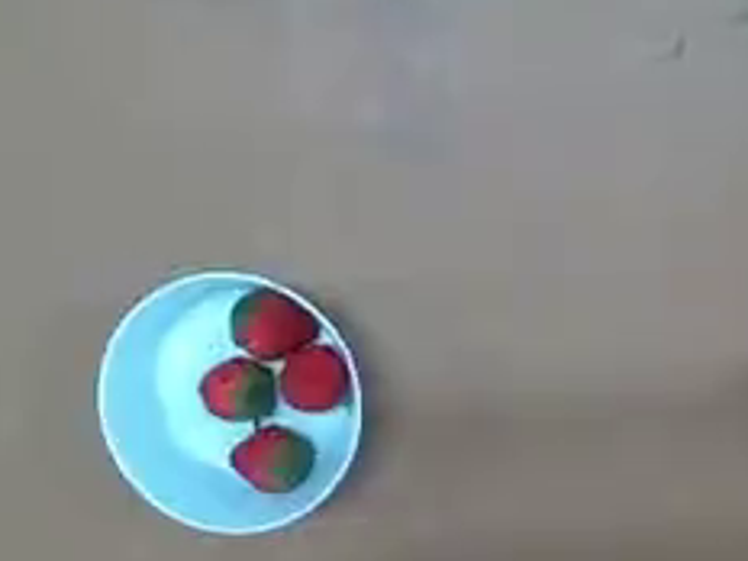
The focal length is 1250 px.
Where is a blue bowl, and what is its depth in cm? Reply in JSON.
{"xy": [166, 440], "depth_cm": 58.7}
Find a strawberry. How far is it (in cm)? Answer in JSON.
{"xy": [272, 456], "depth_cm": 56.5}
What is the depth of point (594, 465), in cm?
60.6
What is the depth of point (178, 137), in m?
0.586
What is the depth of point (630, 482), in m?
0.607
